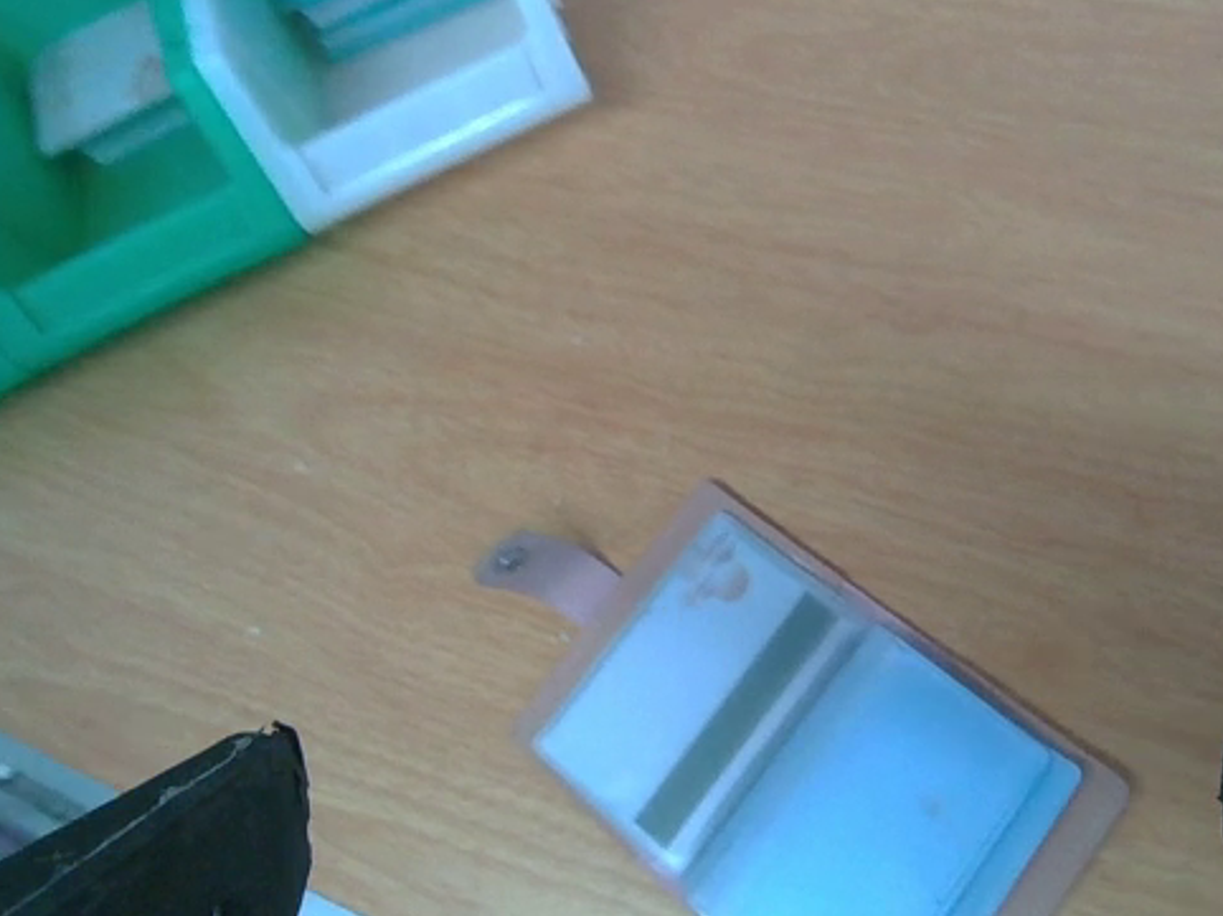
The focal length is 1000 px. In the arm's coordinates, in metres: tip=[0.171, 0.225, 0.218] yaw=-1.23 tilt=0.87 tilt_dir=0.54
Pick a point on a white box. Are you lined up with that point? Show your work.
White box: at (343, 133)
Spot straight below the gripper: (930, 828)
Gap right in the image ≈ -0.192 m
Gap up in the image ≈ 0.234 m
Image right, in the arm's axes = (cos(yaw), sin(yaw)) = (cos(-1.23), sin(-1.23)) = (0.334, -0.942)
Image up, in the arm's axes = (-sin(yaw), cos(yaw)) = (0.942, 0.334)
Move = gap right × image right + gap up × image up = -0.192 × (0.334, -0.942) + 0.234 × (0.942, 0.334) = (0.156, 0.259) m
New position = tip + move = (0.171, 0.225) + (0.156, 0.259) = (0.327, 0.484) m
Length of the move = √(0.156² + 0.259²) = 0.302 m
Lined up (within 0.02 m)? 0.302 ≥ 0.02, so no
